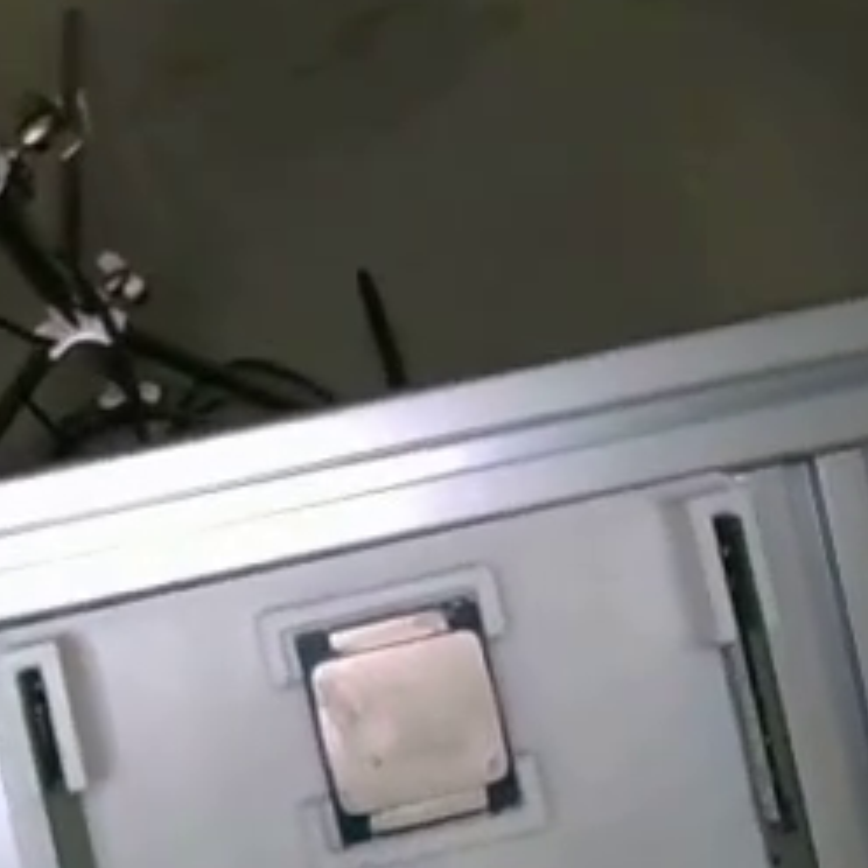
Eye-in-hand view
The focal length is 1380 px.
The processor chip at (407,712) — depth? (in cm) 32.0cm
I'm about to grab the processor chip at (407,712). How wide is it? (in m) 0.042m
